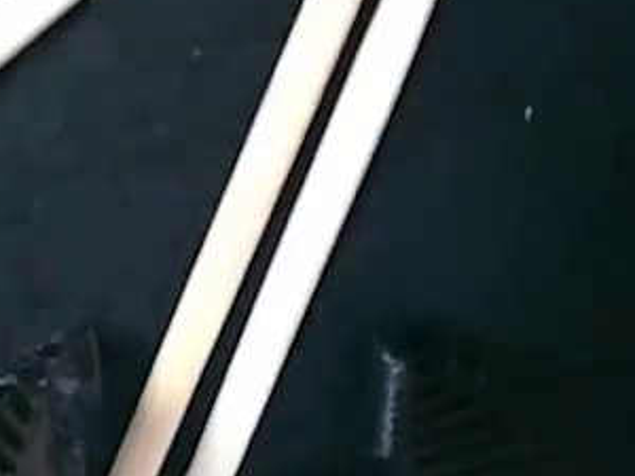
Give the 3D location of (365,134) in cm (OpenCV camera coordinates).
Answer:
(0.5, -1.2, 11.2)

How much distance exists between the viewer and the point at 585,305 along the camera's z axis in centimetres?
12.3

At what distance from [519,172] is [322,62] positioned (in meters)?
0.03

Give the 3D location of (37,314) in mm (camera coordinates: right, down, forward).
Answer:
(-34, 9, 114)

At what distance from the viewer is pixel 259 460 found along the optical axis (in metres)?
0.12

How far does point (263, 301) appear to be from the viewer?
0.382 feet

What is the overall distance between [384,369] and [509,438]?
0.70 inches

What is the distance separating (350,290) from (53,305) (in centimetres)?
3.6

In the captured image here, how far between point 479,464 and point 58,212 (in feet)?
0.18

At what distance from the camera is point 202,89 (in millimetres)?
108

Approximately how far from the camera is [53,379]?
110 mm

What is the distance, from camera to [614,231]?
120 millimetres

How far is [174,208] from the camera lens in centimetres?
11.2

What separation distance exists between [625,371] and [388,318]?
31 mm

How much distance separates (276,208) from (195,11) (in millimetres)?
25

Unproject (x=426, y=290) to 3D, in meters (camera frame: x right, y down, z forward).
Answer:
(0.013, 0.007, 0.119)

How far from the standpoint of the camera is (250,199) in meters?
0.11

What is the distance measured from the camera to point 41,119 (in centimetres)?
10.7
